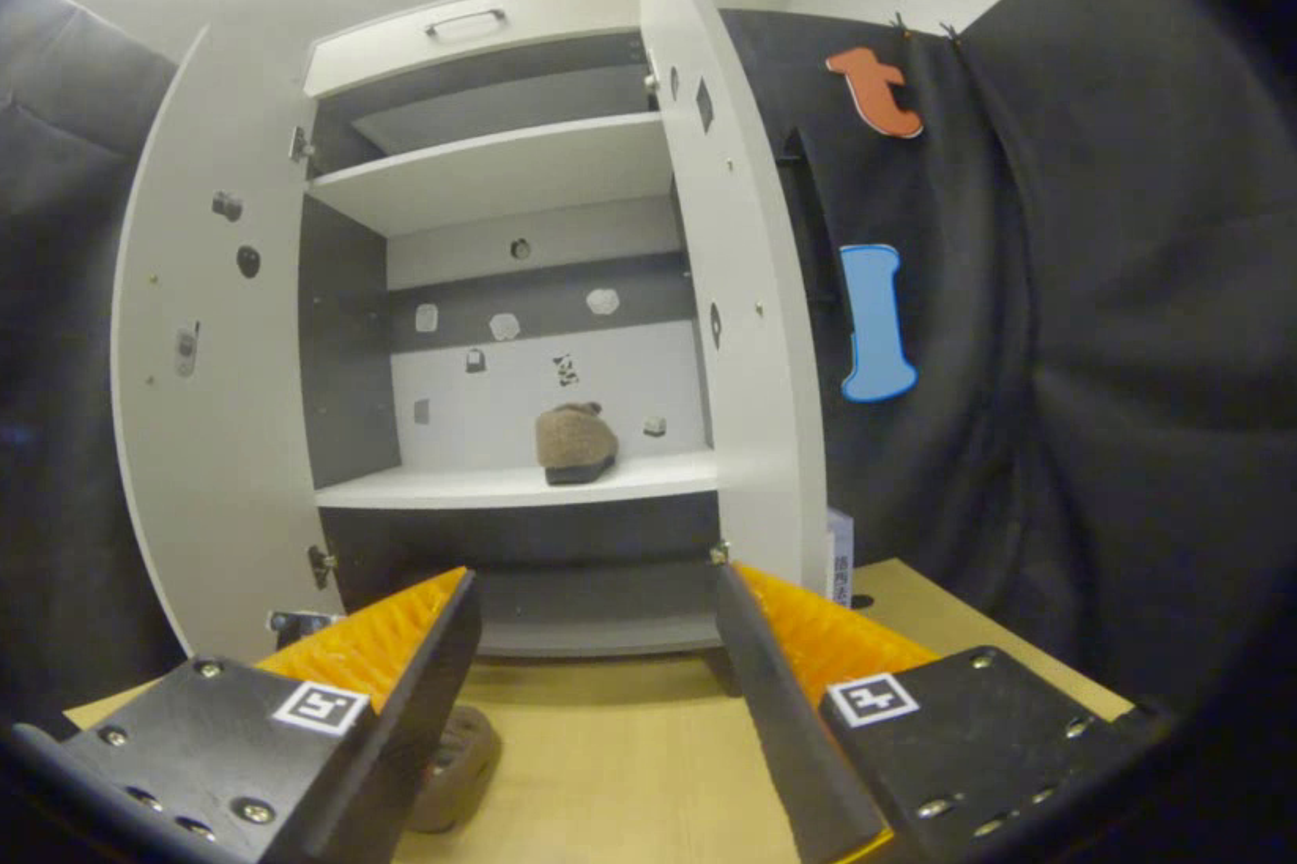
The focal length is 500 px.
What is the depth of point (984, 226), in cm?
77.9
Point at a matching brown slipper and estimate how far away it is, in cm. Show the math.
Position in the image: (577, 440)
Edges: (534, 446), (616, 440)
Size in the image = sqrt((616 - 534)**2 + (446 - 440)**2) = 82 px
Physical size ~ 9.1 cm
Distance = focal length * physical size / size in the image = 500 * 9.1 / 82 = 55.5 cm
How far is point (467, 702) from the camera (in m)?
0.49
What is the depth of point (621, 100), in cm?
73.4
